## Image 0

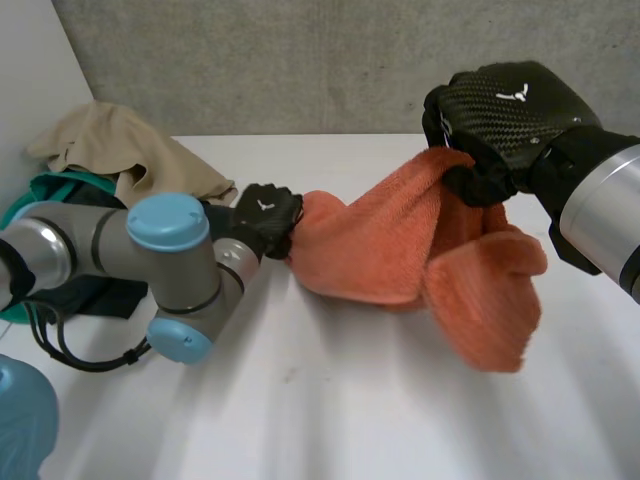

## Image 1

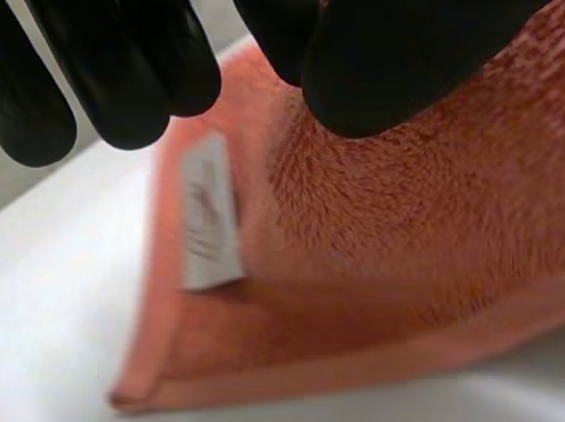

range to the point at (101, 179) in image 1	453 mm
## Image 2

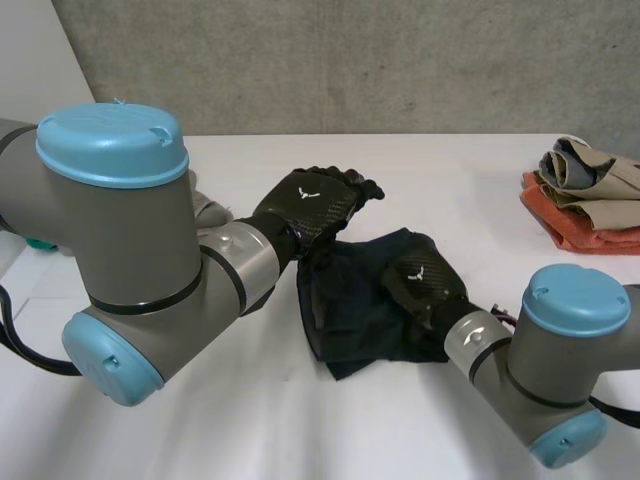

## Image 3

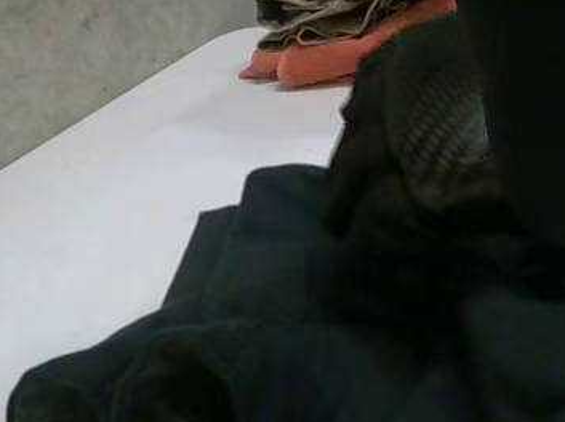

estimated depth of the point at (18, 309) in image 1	317 mm
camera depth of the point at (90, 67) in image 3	780 mm
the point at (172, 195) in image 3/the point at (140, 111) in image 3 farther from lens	the point at (140, 111) in image 3
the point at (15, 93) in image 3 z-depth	701 mm
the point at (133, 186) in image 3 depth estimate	541 mm
